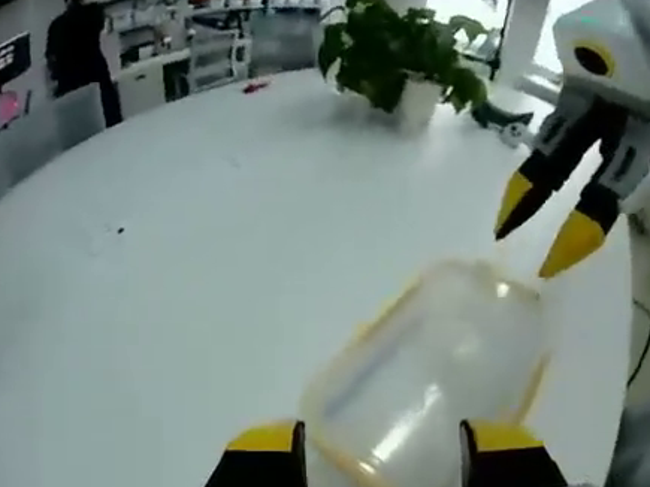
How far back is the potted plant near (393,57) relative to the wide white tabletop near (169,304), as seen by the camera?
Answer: 22.2 cm
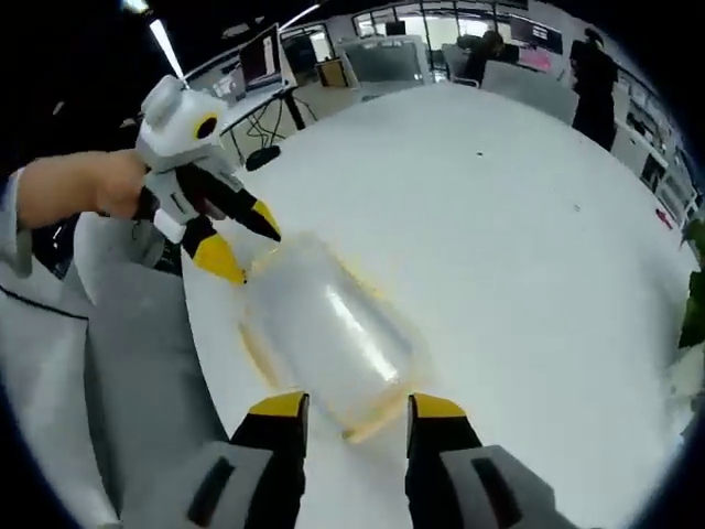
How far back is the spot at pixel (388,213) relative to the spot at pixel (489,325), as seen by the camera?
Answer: 11.0 cm
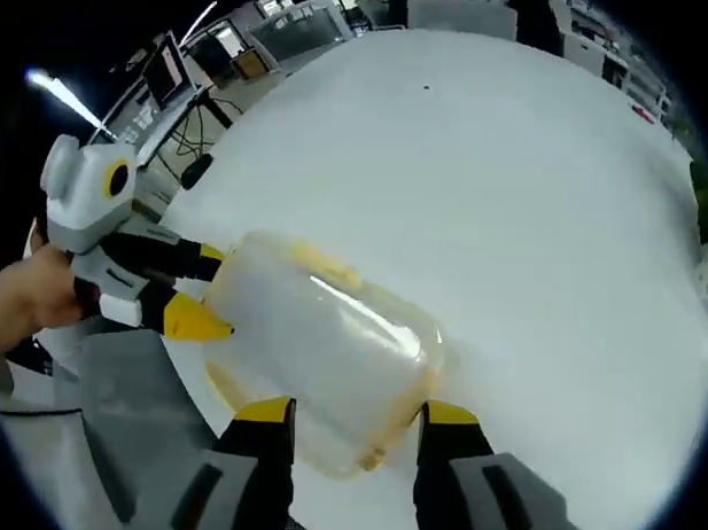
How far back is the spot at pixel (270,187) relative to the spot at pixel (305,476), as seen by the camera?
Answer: 16.3 cm
